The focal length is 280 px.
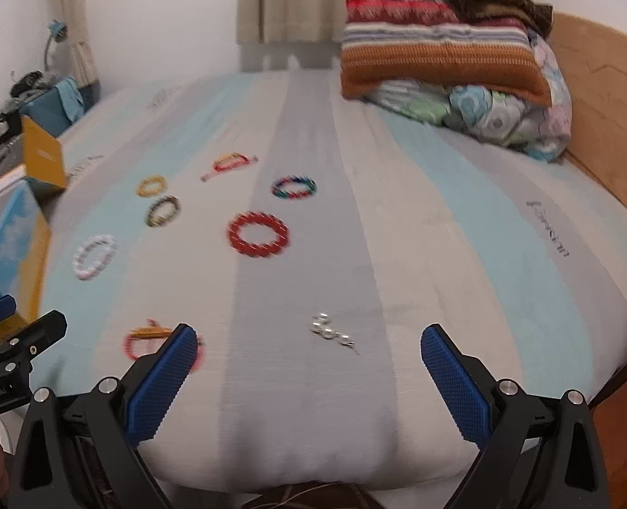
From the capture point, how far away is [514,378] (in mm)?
203

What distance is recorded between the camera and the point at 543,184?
1.579ft

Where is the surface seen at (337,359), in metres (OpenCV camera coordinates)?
(0.021, 0.092, 0.232)

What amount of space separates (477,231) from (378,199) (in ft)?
0.51

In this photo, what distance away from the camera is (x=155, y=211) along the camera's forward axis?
0.36 meters

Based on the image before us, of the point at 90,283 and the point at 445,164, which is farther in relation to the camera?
the point at 445,164

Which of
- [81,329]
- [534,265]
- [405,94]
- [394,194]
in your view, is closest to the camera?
[81,329]

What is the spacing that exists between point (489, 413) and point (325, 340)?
19.6 centimetres

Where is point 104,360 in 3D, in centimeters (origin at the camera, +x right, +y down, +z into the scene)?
(-21.0, 10.7, 20.6)

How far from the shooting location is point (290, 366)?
0.741 feet

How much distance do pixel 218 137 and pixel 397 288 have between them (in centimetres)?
53.0

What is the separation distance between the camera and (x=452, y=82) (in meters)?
0.61

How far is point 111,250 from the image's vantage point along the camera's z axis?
0.30 meters

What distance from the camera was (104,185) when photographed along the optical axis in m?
0.43

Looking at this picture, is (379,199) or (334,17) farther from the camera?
(334,17)

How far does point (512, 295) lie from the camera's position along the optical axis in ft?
0.89

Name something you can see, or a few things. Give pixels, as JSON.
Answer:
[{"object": "red cord bracelet", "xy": [142, 341]}]

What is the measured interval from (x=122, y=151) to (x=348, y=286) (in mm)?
668
